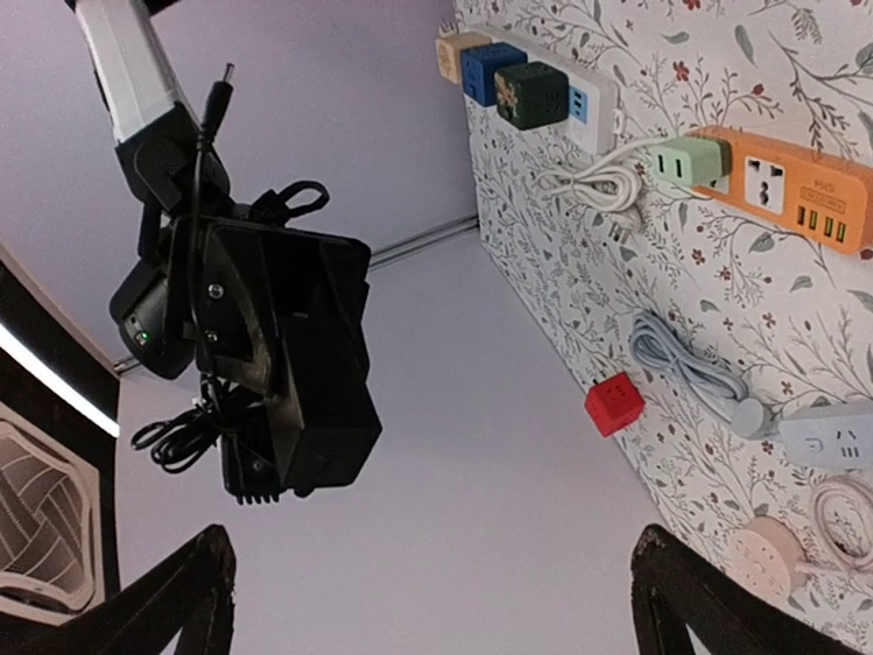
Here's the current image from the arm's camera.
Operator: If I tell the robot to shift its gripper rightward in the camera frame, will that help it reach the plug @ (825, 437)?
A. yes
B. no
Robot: A.
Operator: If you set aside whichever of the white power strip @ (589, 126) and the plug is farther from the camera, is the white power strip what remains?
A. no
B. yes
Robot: A.
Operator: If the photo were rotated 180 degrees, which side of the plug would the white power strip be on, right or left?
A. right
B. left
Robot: A.
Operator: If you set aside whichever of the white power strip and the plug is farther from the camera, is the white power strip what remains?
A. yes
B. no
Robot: B.
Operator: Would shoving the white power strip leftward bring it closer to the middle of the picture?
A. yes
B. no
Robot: A.
